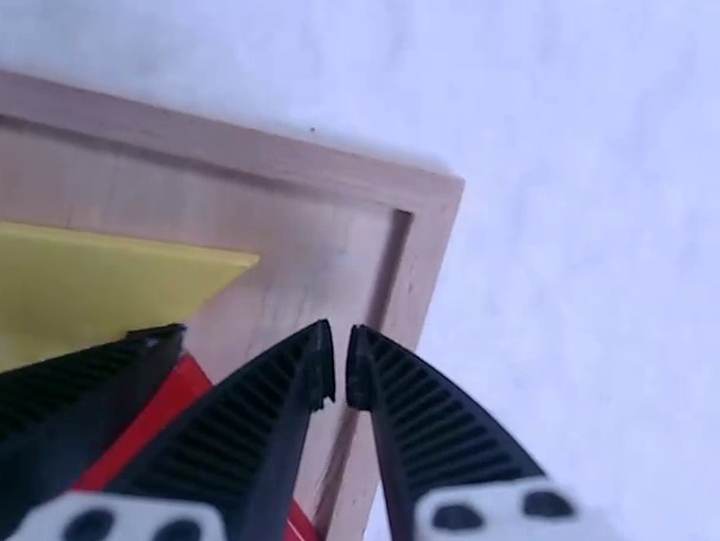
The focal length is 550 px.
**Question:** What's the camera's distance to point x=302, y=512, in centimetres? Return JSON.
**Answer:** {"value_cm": 16.4}

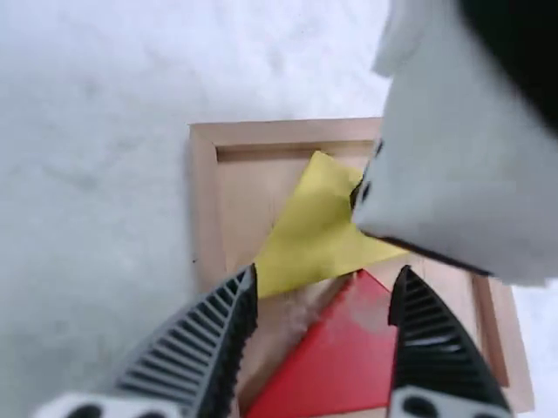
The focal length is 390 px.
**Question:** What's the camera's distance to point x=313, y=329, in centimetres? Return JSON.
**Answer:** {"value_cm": 15.0}

